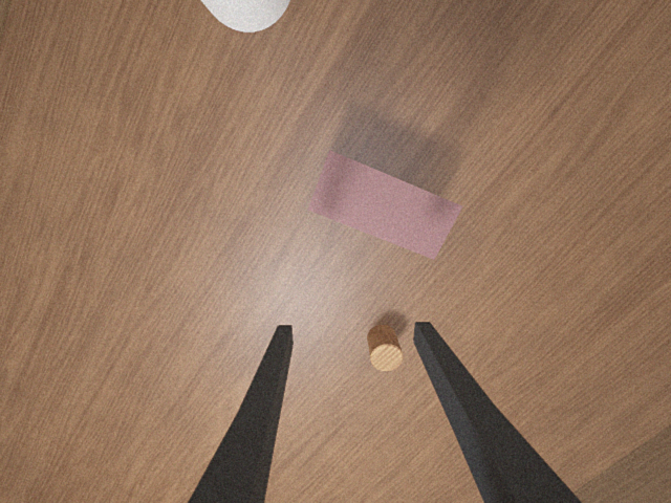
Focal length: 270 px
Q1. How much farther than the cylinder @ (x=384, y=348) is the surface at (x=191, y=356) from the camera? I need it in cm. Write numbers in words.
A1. five centimetres

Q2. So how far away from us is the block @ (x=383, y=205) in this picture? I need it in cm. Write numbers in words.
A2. nineteen centimetres

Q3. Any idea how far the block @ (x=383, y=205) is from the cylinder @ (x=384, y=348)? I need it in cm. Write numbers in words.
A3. thirteen centimetres

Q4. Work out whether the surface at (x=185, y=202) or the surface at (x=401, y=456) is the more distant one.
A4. the surface at (x=401, y=456)

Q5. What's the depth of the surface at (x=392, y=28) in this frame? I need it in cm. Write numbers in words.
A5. twenty centimetres

